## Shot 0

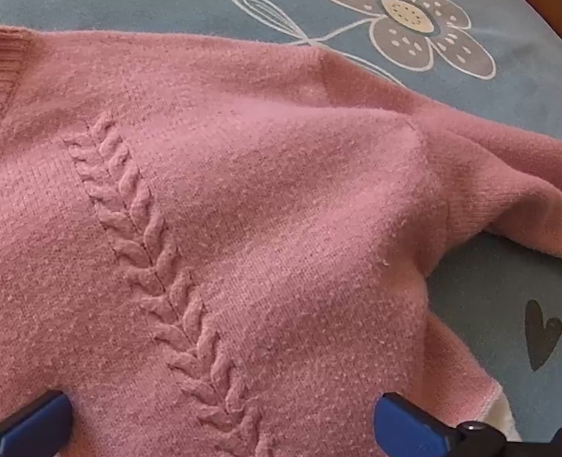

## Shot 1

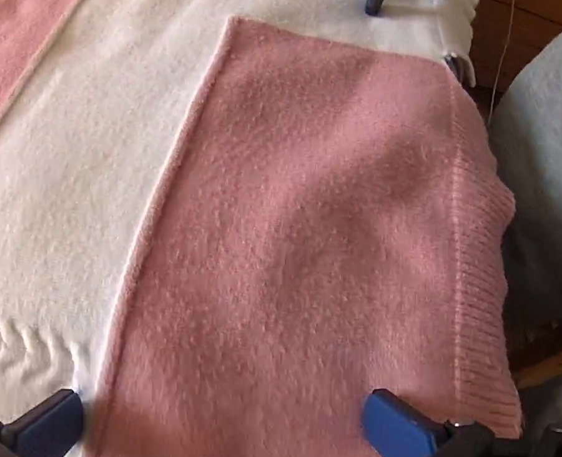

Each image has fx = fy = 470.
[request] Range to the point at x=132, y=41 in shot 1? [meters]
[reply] Roughly 0.230 m.
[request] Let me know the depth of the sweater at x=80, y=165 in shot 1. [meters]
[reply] About 0.185 m from the camera.
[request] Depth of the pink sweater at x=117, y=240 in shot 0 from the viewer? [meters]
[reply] 0.155 m or so.
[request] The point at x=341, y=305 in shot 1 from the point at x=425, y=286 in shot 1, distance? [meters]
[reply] Close to 0.035 m.
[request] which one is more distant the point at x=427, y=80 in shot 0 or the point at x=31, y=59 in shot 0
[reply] That would be the point at x=427, y=80 in shot 0.
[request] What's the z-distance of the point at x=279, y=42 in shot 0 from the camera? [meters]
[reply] The point at x=279, y=42 in shot 0 sits about 0.255 m away.
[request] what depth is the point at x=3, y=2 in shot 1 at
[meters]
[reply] Its depth is about 0.253 m.
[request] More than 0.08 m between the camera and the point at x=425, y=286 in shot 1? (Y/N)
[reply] Y.
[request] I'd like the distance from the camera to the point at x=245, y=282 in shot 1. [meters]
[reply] Maybe 0.164 m.
